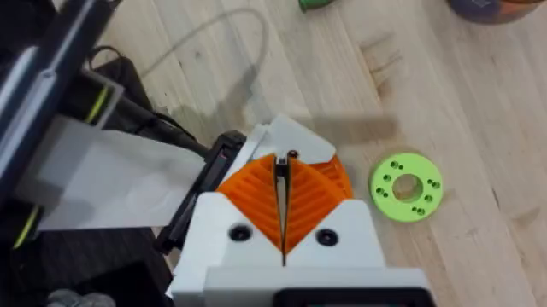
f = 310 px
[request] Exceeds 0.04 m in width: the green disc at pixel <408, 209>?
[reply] Yes.
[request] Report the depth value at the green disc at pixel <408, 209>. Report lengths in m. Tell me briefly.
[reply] The green disc at pixel <408, 209> lies at roughly 0.402 m from the camera.
